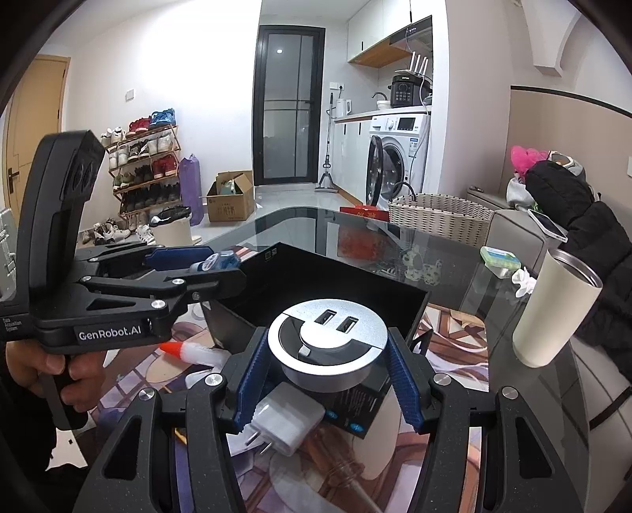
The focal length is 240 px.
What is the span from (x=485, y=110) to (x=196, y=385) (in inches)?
58.74

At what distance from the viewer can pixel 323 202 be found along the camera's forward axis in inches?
93.31

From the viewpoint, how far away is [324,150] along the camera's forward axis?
8.452 ft

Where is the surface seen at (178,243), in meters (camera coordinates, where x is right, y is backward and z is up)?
(-0.791, -1.103, 0.162)

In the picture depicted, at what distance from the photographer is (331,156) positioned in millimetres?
2606

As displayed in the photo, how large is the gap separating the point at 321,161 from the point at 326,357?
2.873 meters

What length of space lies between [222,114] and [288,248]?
206.0 cm

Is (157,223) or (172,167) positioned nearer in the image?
(157,223)

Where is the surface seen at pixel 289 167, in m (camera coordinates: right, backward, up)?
(-0.447, -2.646, 1.255)

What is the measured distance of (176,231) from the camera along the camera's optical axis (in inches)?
41.73

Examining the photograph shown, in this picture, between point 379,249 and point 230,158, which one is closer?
point 379,249

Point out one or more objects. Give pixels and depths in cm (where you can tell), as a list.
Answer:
- cream tumbler (557, 304)
- white plug charger (286, 424): 13.9 cm
- round silver USB socket hub (328, 336): 11.1 cm

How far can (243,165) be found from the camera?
1921 mm

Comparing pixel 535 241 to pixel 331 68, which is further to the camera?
pixel 331 68

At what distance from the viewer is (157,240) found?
3.449 ft

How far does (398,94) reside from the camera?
4.000 ft

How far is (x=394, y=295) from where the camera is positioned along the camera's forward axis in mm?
223

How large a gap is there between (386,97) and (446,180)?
1.841 meters
